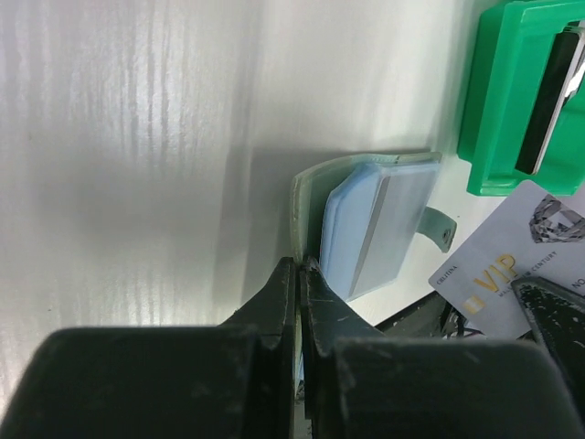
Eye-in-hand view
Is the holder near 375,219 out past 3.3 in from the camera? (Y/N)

Y

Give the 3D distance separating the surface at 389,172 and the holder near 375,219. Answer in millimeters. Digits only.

22

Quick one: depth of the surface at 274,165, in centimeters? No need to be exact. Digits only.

15

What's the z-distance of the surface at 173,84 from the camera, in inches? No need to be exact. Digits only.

4

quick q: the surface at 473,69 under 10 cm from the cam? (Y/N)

N

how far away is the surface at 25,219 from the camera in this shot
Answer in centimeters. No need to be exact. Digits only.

9

